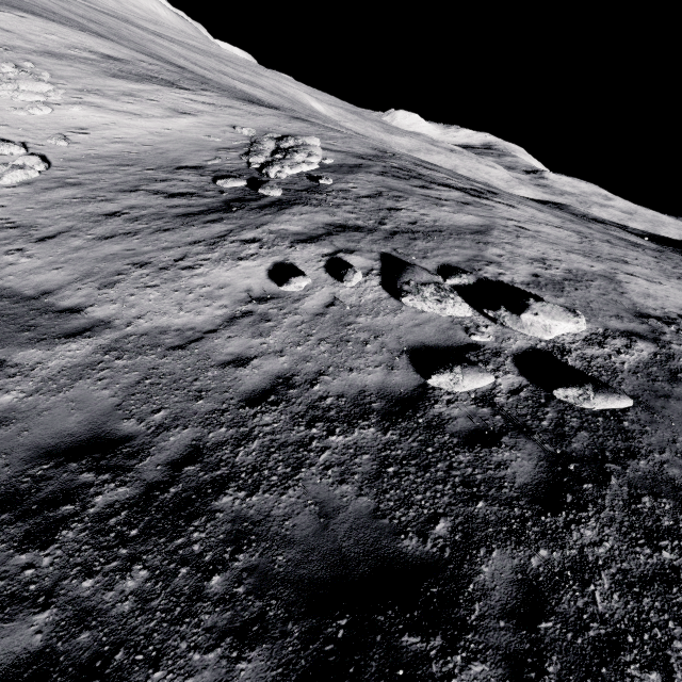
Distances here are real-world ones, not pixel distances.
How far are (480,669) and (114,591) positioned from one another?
3.56 meters

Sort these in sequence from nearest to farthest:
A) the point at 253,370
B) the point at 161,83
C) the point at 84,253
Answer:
the point at 253,370 → the point at 84,253 → the point at 161,83

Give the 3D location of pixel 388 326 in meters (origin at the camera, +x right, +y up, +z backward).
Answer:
(0.96, 0.29, -6.92)

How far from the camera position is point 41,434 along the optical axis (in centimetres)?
497

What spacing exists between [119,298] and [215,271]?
2.16 metres

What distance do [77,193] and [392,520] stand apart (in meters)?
14.1

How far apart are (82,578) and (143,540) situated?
1.94 ft

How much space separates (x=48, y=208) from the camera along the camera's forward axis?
10789mm

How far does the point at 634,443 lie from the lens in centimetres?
496

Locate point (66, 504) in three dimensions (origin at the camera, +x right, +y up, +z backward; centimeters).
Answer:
(-335, -200, -417)

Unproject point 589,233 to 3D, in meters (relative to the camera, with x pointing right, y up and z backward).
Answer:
(14.64, 6.30, -20.06)

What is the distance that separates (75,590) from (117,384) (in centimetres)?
313

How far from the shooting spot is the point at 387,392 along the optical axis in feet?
18.4

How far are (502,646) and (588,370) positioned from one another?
503 centimetres

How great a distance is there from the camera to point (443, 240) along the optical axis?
10.4 meters

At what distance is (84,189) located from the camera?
467 inches

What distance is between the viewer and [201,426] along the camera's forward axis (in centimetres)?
509

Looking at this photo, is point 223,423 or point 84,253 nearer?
point 223,423

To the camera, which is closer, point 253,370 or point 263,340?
point 253,370

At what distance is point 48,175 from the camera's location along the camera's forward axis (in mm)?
12516

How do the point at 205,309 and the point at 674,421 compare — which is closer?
the point at 674,421

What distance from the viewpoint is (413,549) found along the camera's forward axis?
3.76 metres

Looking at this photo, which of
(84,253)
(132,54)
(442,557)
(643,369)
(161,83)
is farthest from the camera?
(132,54)
